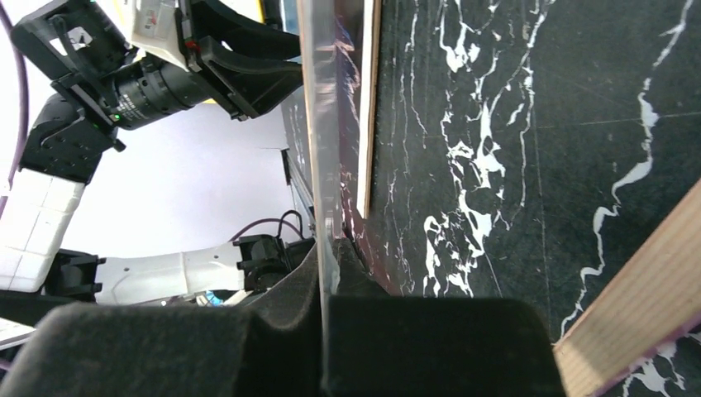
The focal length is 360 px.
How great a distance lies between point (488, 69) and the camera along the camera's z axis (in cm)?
15.1

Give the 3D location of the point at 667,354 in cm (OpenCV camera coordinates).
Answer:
(9.7, 4.6, 10.8)

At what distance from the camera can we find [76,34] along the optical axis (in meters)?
0.29

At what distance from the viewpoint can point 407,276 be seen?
29.7 cm

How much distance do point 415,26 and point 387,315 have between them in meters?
0.20

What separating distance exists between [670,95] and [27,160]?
0.46m

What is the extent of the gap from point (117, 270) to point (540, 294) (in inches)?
20.80

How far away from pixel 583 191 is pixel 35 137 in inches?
17.13

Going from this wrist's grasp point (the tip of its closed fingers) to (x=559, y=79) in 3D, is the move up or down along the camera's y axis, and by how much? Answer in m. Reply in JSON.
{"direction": "up", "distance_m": 0.059}

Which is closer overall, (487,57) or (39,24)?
(487,57)

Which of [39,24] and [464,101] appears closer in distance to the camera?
[464,101]

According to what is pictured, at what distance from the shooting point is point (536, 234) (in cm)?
14.8

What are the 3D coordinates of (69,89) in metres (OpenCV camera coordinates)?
(-0.254, -0.101, 0.319)

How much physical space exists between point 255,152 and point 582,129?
0.77 m

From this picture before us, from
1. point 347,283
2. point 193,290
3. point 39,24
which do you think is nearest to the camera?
point 347,283

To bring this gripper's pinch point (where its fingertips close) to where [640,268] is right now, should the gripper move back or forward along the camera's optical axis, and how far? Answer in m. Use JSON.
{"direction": "back", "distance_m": 0.041}

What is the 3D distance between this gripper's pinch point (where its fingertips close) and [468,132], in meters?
0.09

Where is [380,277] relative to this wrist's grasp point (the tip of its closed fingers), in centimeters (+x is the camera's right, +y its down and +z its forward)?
(3.8, 5.9, 21.8)

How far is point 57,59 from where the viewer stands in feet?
0.99

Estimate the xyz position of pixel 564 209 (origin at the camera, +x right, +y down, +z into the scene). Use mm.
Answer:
(79, 3, 132)

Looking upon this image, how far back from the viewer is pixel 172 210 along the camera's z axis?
0.83 metres

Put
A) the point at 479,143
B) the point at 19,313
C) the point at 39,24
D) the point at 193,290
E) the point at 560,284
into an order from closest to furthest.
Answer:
the point at 560,284
the point at 479,143
the point at 39,24
the point at 19,313
the point at 193,290

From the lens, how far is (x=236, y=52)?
30.9cm

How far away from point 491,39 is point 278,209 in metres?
0.83

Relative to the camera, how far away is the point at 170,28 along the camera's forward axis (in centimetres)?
26.9

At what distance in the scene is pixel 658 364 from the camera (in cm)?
11.2

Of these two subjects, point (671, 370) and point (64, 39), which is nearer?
point (671, 370)
